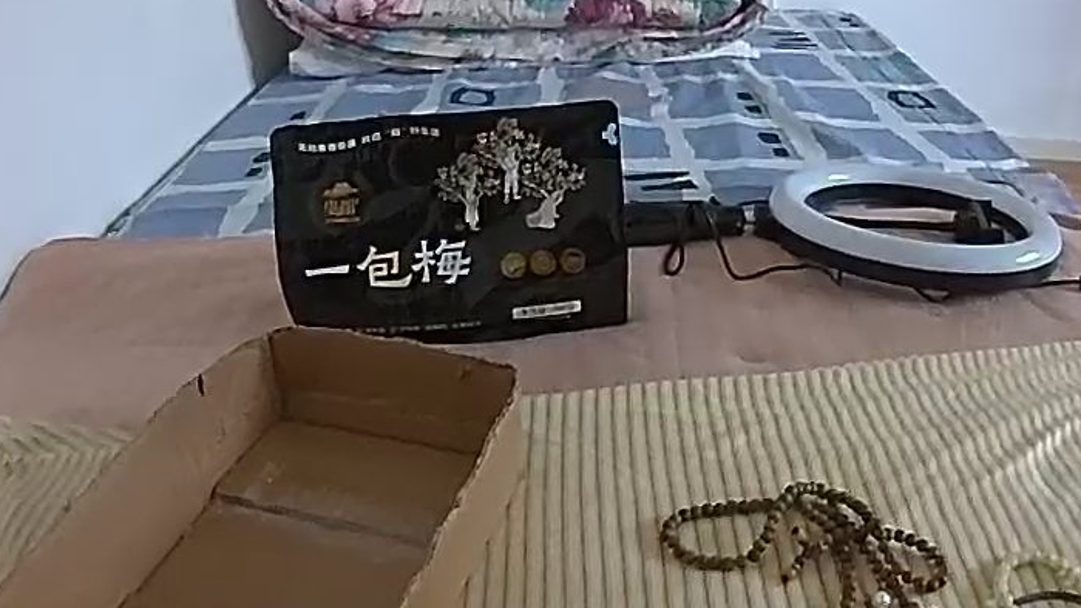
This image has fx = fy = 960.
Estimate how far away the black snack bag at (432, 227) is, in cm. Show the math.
Actual span ≈ 23.2 cm
Edges: (275, 238), (622, 214)
Span in pixels = √((622 − 275)² + (238 − 214)²) = 348 px
Depth = focal length × actual span / span in pixels = 960 × 23.2 / 348 = 64.0 cm
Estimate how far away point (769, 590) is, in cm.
43.7
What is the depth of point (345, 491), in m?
0.484
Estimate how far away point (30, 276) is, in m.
0.681
